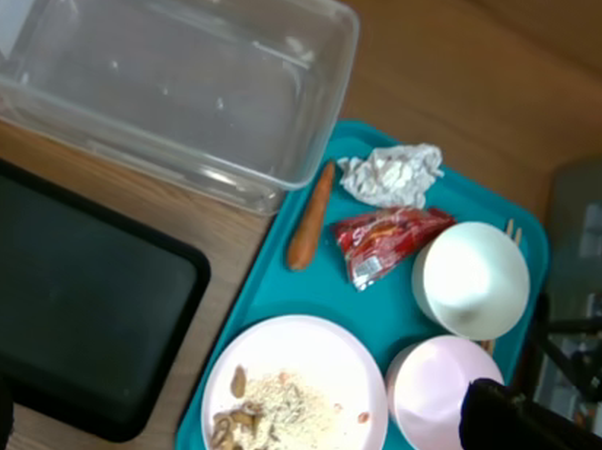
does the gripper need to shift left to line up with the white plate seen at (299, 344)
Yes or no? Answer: No
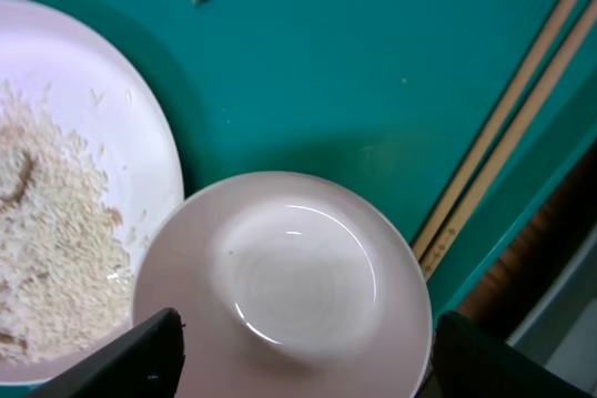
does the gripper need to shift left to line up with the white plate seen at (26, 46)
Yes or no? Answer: Yes
